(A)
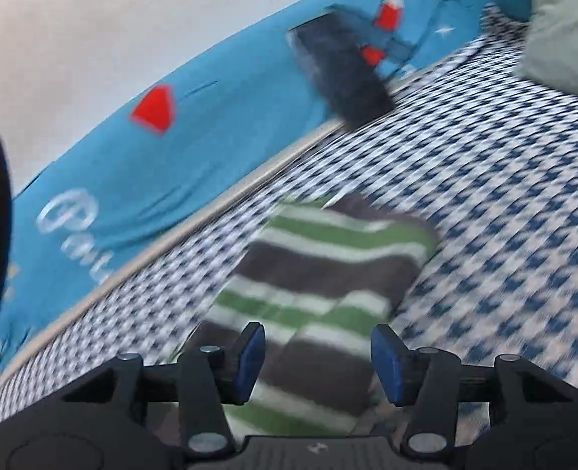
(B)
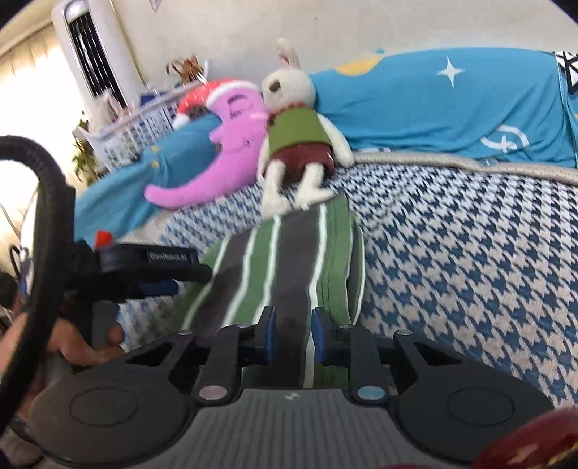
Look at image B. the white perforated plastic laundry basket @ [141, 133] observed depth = 0.58 m.
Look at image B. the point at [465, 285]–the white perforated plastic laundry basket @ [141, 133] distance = 0.75 m.
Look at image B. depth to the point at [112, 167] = 0.57 m.
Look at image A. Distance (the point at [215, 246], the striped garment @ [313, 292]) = 0.16 m.
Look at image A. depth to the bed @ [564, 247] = 0.22 m.
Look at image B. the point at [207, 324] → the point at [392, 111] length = 0.42 m.
